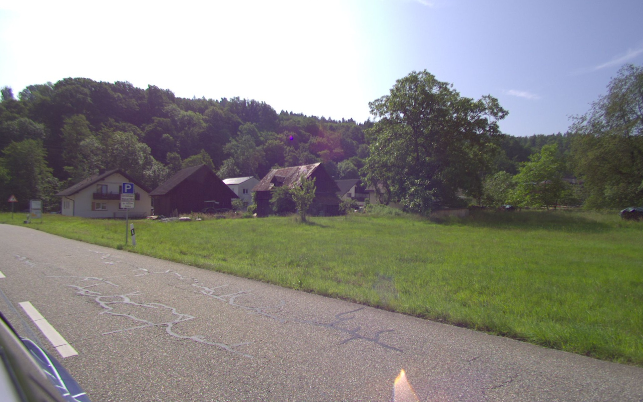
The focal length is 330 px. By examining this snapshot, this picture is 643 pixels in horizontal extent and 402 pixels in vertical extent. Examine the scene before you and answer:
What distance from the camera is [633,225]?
25.0 metres

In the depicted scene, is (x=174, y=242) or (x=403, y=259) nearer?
(x=403, y=259)

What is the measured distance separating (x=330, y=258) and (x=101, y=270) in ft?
23.0

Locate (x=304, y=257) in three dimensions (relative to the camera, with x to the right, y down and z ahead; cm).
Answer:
(-40, 193, 1150)

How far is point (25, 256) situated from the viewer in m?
13.1

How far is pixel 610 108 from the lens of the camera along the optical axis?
33.7m

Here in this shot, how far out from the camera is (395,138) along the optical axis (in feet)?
126

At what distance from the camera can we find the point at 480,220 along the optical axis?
3128 centimetres

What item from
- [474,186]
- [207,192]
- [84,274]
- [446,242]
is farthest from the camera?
[207,192]

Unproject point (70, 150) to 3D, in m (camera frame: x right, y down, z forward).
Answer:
(-58.02, -11.34, 78.87)

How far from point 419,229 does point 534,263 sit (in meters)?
15.7

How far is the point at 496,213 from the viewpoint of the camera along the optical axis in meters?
36.1

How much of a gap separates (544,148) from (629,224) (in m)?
14.0

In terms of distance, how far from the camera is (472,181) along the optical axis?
106ft

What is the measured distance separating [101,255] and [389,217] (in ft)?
95.5

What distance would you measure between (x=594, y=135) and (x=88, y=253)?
4540 centimetres

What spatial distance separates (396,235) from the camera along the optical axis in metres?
20.2

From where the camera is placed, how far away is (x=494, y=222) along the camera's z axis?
29.6 meters

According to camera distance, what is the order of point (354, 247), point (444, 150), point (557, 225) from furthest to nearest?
point (444, 150)
point (557, 225)
point (354, 247)

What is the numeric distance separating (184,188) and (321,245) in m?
35.0

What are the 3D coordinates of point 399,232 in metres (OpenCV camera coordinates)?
(5.62, 2.18, 22.71)

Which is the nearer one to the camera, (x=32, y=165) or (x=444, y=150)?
(x=444, y=150)

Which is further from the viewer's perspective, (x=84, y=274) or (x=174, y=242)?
(x=174, y=242)
